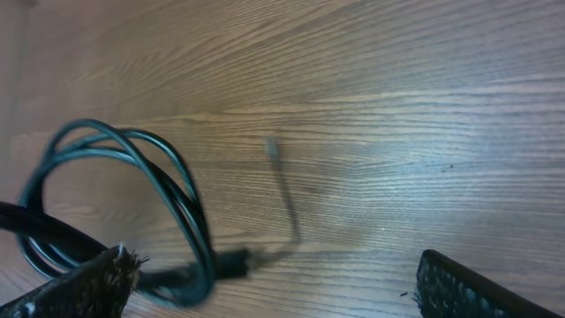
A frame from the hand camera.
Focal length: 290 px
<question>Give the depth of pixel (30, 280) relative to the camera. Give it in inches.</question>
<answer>25.3 inches</answer>
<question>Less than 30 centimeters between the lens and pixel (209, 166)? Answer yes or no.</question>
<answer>no</answer>
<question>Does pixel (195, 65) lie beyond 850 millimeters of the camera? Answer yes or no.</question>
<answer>no</answer>
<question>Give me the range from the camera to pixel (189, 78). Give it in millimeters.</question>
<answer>456 millimeters</answer>
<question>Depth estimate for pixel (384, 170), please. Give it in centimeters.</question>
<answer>29.4 centimeters</answer>
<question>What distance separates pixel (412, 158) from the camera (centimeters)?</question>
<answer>28.2 centimeters</answer>
